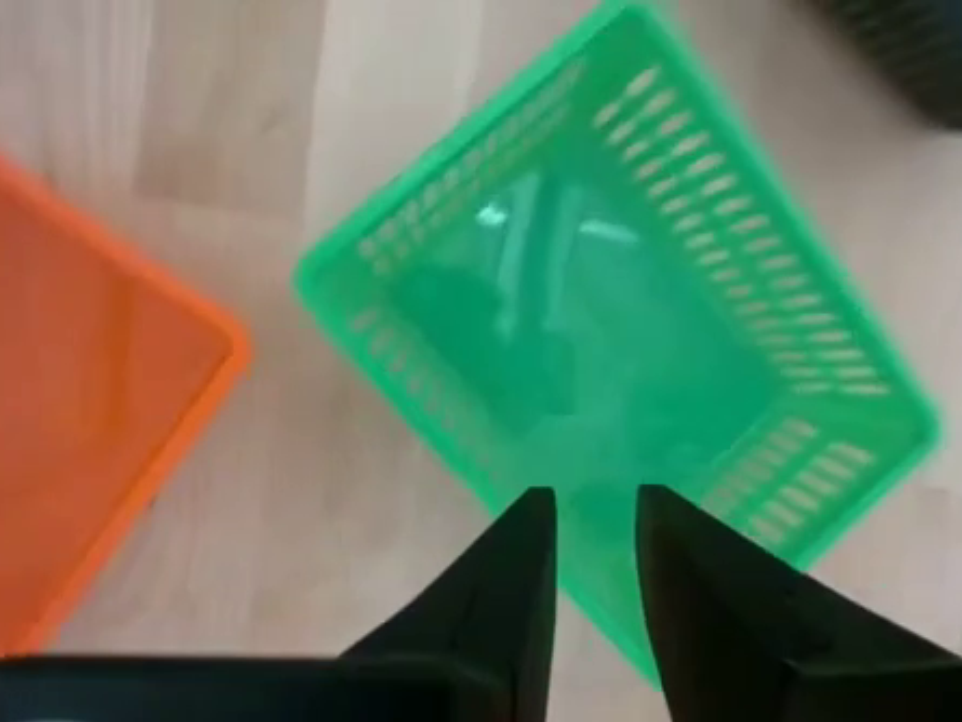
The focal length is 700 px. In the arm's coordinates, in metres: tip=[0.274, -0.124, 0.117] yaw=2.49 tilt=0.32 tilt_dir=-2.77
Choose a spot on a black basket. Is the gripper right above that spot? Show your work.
Black basket: pixel (958, 68)
Spot straight below the gripper: (495, 418)
Offset right in the image ≈ 0.127 m
Offset up in the image ≈ 0.104 m
Image right, in the arm's axes = (cos(yaw), sin(yaw)) = (cos(2.49), sin(2.49)) = (-0.795, 0.606)
Image up, in the arm's axes = (-sin(yaw), cos(yaw)) = (-0.606, -0.795)
Move = offset right * image right + offset up * image up = 0.127 * (-0.795, 0.606) + 0.104 * (-0.606, -0.795) = (-0.164, -0.006) m
New position = tip + move = (0.274, -0.124) + (-0.164, -0.006) = (0.110, -0.130) m
Distance to move = sqrt((-0.164)^2 + (-0.006)^2) = 0.164 m
Lined up (within 0.02 m)? 0.164 >= 0.02, so no
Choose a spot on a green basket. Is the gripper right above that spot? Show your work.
Green basket: pixel (582, 295)
Spot straight below the gripper: (495, 418)
Offset right in the image ≈ 0.028 m
Offset up in the image ≈ 0.040 m
Image right, in the arm's axes = (cos(yaw), sin(yaw)) = (cos(2.49), sin(2.49)) = (-0.795, 0.606)
Image up, in the arm's axes = (-sin(yaw), cos(yaw)) = (-0.606, -0.795)
Move = offset right * image right + offset up * image up = 0.028 * (-0.795, 0.606) + 0.040 * (-0.606, -0.795) = (-0.046, -0.015) m
New position = tip + move = (0.274, -0.124) + (-0.046, -0.015) = (0.228, -0.139) m
Distance to move = sqrt((-0.046)^2 + (-0.015)^2) = 0.048 m
Lined up (within 0.02 m)? 0.048 >= 0.02, so no
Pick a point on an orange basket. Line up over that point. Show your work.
Orange basket: pixel (35, 364)
Spot straight below the gripper: (495, 418)
Offset right in the image ≈ -0.135 m
Offset up in the image ≈ 0.018 m
Image right, in the arm's axes = (cos(yaw), sin(yaw)) = (cos(2.49), sin(2.49)) = (-0.795, 0.606)
Image up, in the arm's axes = (-sin(yaw), cos(yaw)) = (-0.606, -0.795)
Move = offset right * image right + offset up * image up = -0.135 * (-0.795, 0.606) + 0.018 * (-0.606, -0.795) = (0.096, -0.096) m
New position = tip + move = (0.274, -0.124) + (0.096, -0.096) = (0.370, -0.220) m
Distance to move = sqrt(0.096^2 + (-0.096)^2) = 0.136 m
Lined up before moving (within 0.02 m)? 0.136 >= 0.02, so no
